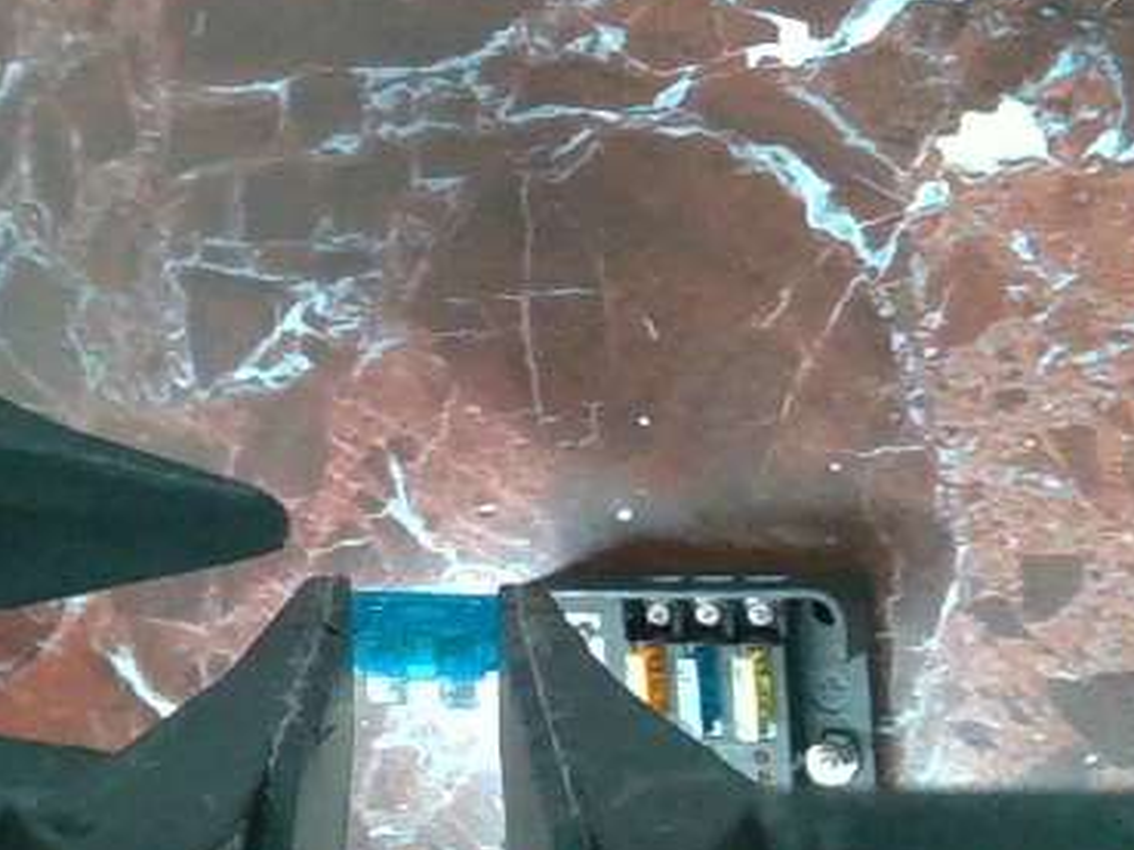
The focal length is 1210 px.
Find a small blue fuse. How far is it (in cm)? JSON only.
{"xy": [417, 632], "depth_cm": 13.9}
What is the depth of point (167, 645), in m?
0.40
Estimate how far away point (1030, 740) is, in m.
0.27
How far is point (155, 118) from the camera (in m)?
0.38
